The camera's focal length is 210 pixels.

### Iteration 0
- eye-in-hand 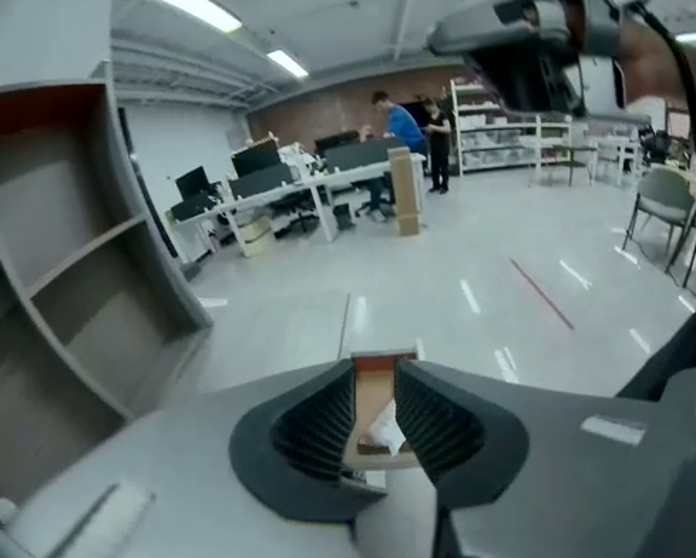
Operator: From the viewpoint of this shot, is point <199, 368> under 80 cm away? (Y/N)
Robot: Y.
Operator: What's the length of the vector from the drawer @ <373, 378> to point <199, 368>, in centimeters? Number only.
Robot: 32.7
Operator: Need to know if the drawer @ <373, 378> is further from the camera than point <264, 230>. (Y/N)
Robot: N.

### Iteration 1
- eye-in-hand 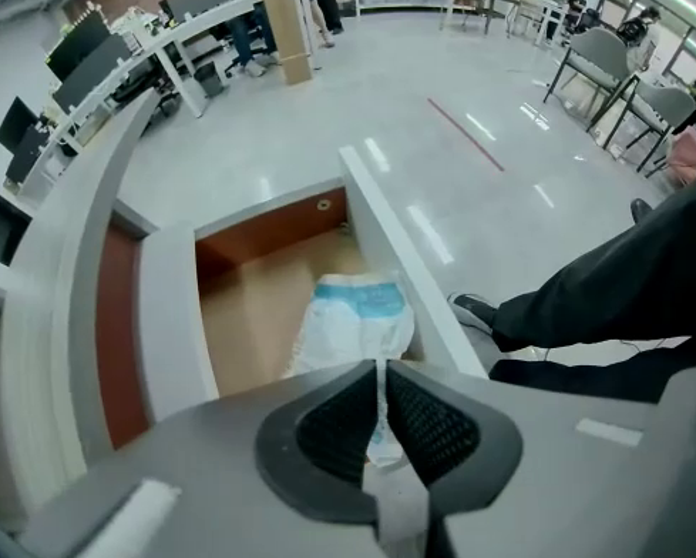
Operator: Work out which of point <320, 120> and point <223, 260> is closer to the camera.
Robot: point <223, 260>
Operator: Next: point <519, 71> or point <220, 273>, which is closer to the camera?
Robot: point <220, 273>
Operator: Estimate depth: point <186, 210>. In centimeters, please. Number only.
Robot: 105.9
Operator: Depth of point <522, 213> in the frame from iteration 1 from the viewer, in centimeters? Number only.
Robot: 74.0
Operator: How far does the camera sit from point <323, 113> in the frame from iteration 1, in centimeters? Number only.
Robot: 112.9
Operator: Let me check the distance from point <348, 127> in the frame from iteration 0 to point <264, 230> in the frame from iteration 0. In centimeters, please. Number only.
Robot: 314.3
